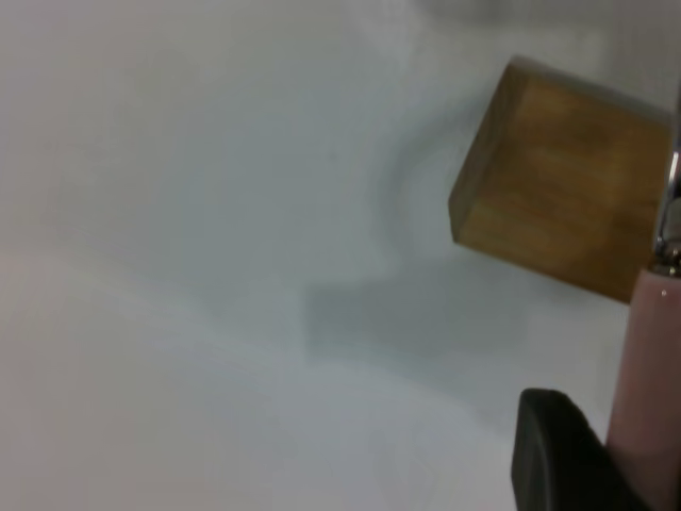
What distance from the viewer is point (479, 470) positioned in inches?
7.94

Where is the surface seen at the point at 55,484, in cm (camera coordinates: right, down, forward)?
(-9.6, 7.7, 22.4)

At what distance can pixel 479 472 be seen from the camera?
0.20m

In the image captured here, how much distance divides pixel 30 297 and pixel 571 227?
159mm

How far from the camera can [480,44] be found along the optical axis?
6.33 inches

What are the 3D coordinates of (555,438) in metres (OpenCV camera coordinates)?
(0.035, 0.028, 0.102)

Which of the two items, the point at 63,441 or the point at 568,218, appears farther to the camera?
the point at 63,441

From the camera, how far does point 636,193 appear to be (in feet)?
0.43

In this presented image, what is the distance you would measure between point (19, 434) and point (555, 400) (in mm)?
178

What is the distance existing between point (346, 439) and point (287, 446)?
19 mm

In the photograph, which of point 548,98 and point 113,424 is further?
point 113,424

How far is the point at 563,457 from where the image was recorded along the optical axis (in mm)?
96

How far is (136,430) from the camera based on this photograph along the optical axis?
212 millimetres

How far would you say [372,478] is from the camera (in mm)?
207

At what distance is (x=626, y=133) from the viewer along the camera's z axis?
127 millimetres

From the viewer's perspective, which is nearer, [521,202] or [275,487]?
[521,202]

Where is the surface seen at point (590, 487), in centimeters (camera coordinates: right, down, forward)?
(3.4, 3.0, 8.8)

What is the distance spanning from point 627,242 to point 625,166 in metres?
0.02

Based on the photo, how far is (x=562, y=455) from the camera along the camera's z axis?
9.7 centimetres

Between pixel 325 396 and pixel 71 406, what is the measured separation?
0.08 meters

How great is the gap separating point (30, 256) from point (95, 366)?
0.129 feet
